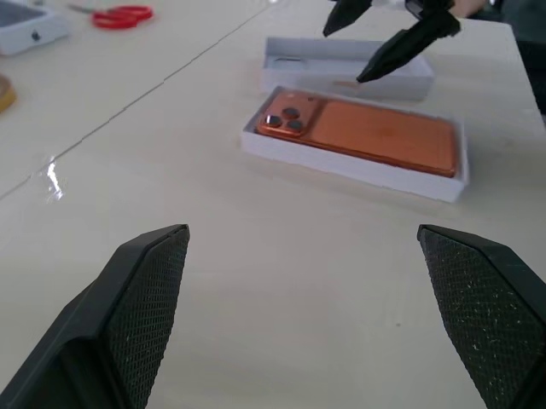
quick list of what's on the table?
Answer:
Orange phone in a white box, another white box part, red-handled scissors, a roll of tape or similar ring, a white and grey object at the top left edge.
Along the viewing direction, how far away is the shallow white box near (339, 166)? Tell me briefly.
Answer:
26.4 cm from the camera.
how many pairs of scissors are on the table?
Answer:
There is one pair of scissors, at the top left.
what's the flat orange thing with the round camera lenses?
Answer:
It looks like a smartphone, lying back side up.
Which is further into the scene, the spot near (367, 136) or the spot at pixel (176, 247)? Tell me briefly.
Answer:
Farther: the spot near (367, 136)
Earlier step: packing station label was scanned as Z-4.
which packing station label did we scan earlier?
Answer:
The scanned packing station label was Z-4.
